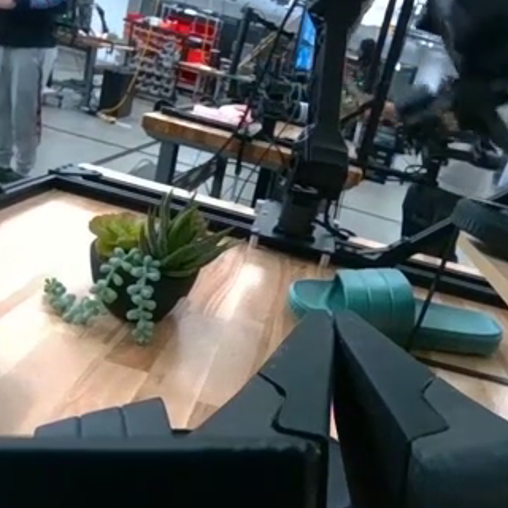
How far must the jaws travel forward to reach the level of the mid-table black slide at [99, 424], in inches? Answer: 5.2 in
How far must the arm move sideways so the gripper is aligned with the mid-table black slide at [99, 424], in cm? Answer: 11.5 cm to the left
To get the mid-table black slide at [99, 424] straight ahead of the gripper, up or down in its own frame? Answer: down
